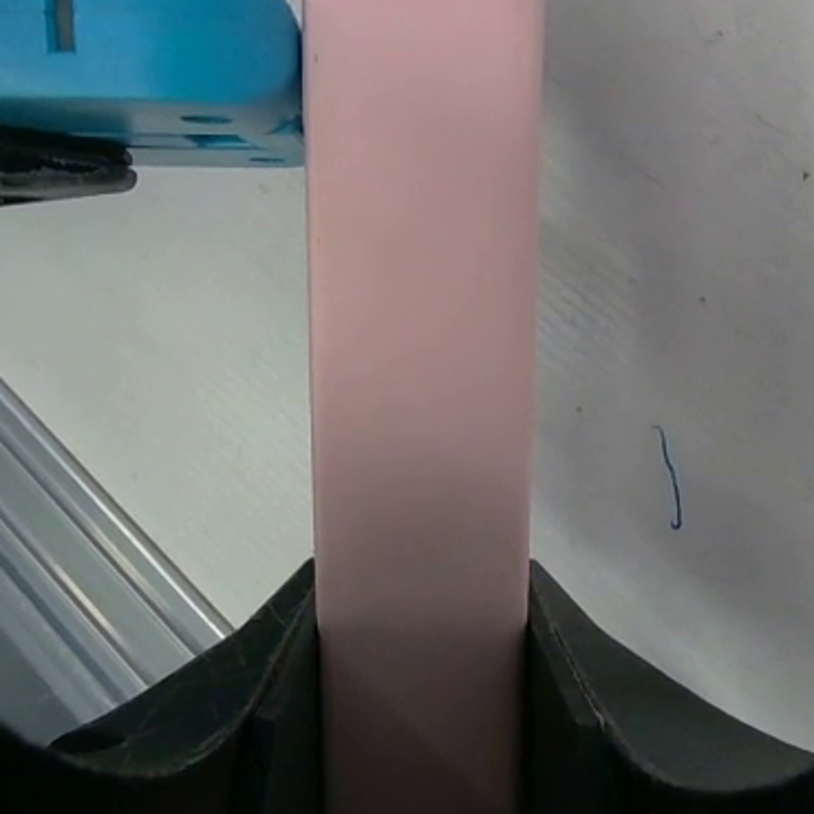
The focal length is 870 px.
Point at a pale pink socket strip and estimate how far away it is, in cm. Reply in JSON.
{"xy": [424, 18], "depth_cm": 9.4}
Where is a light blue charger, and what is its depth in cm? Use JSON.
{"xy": [148, 40], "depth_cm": 8.5}
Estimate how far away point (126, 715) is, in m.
0.08
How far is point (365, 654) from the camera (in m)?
0.11
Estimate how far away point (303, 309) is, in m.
0.23
